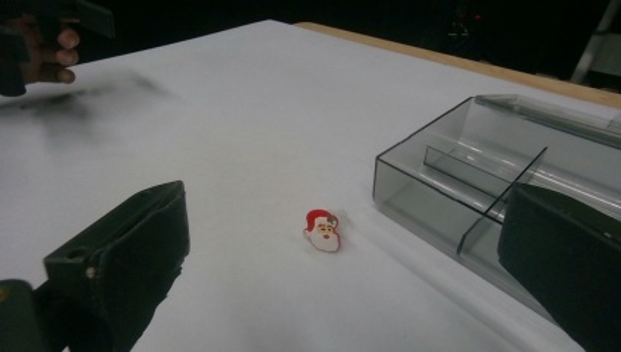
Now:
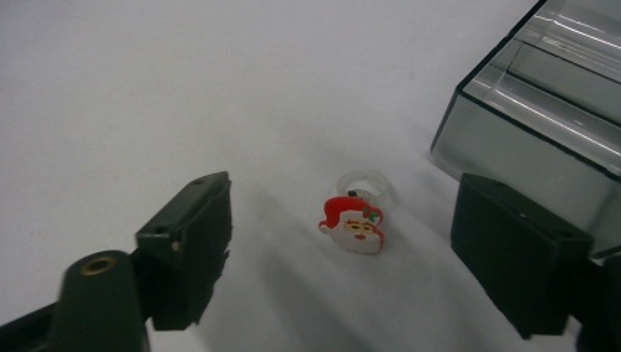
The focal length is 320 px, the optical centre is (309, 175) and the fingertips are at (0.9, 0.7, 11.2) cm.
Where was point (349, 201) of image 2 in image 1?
[320, 211]
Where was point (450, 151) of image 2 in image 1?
[389, 203]
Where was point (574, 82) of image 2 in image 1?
[469, 173]
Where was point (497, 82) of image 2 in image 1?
[420, 169]
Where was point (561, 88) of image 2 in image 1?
[460, 176]
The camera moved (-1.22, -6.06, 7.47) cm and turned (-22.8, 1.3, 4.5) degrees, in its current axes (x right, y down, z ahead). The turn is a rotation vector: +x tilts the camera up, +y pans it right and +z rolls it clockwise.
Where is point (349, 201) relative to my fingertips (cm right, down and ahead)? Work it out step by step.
Match in image 1: (320, 211)
Lens distortion: small
Corrected for the turn = (320, 211) rotated by (22.8, -1.3, -4.5) degrees = (311, 80)
Shift in y = 80 - 201 = -121 px
Pixels from centre = 80 - 175 = -95 px
Depth = (focal length × move down - pixels from centre × move ahead) / shift = (320 × (-6.06) - (-95) × 7.47) / (-121) = (-1939.2 - (-709.65)) / (-121) = -1229.55 / (-121) = 10.2 cm
Right of the camera = (x - centre x) × depth / focal length = (349 - 309) × 10.2 / 320 = 1.3 cm
Down from the camera = (y - centre y) × depth / focal length = (201 - 175) × 10.2 / 320 = 0.8 cm
Offset = (right, down, depth) - fingertips = (1.3, 0.8, 10.2) - (0.9, 0.7, 11.2) = (0.4, 0.1, -1.0) cm
Between the fingers? yes
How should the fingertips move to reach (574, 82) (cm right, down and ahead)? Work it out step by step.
Match in image 1: (469, 173)
Lens distortion: small
Corrected for the turn = (469, 173) rotated by (22.8, -1.3, -4.5) degrees = (469, 25)
Shift in x = 469 - 574 = -105 px
Pixels from centre = 469 - 309 = 160 px
Depth = (focal length × move right - pixels from centre × move ahead) / shift = (320 × (-1.22) - 160 × 7.47) / (-105) = (-390.4 - 1195.2) / (-105) = -1585.6 / (-105) = 15.1 cm
Right of the camera ≈ 12.7 cm
Down from the camera ≈ -4.4 cm
Offset = (right, down, depth) - fingertips = (12.7, -4.4, 15.1) - (0.9, 0.7, 11.2) = (11.8, -5.1, 3.9) cm
Between the fingers? no
